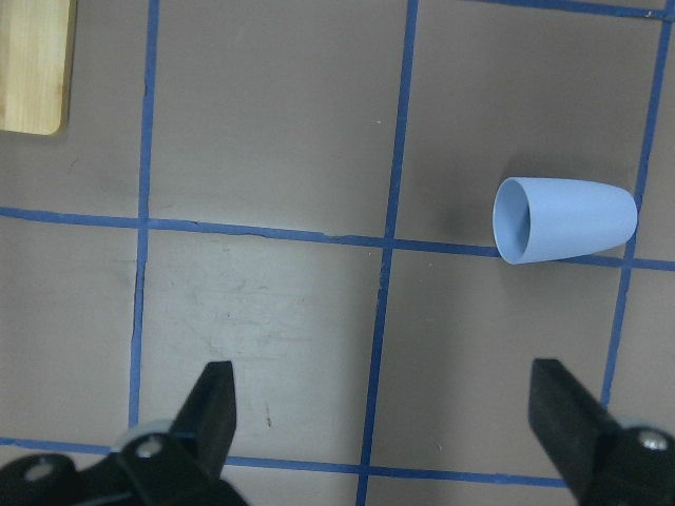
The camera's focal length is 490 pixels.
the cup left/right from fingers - 15cm to the right.
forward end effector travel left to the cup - 26cm.
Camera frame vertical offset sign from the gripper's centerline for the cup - Up.
